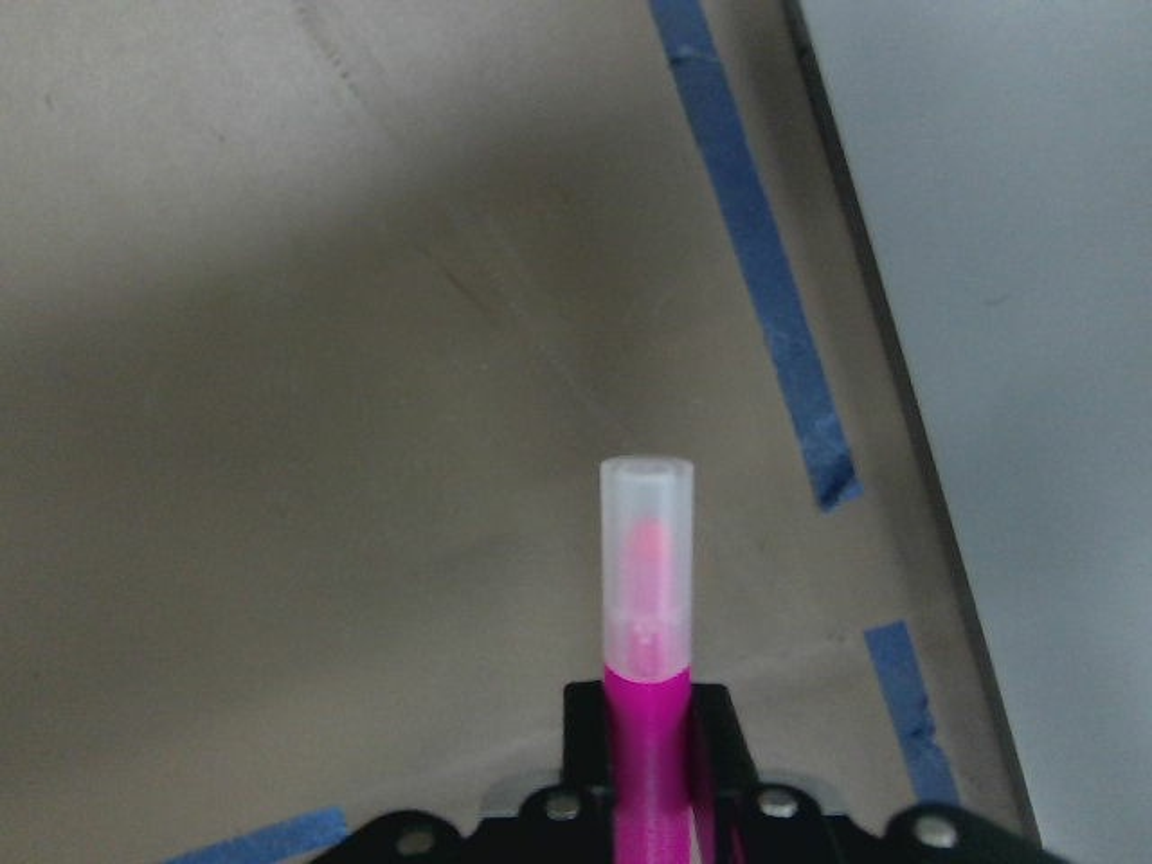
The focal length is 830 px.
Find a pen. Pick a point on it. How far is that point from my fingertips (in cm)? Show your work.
Where the fingertips would meet: pixel (645, 734), depth ≈ 16.0 cm
Pen: pixel (645, 490), depth ≈ 14.3 cm
Ahead = object depth − fingertip depth = 14.3 − 16.0 = -1.7 cm
Right of the fingertips ≈ -0.1 cm
Down from the fingertips ≈ -4.8 cm
Total distance = √(ahead² + right² + down²) = √((-1.7)² + (-0.1)² + (-4.8)²) = 5.1 cm
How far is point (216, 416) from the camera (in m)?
0.185
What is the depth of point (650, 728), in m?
0.137
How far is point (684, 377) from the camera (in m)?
0.184
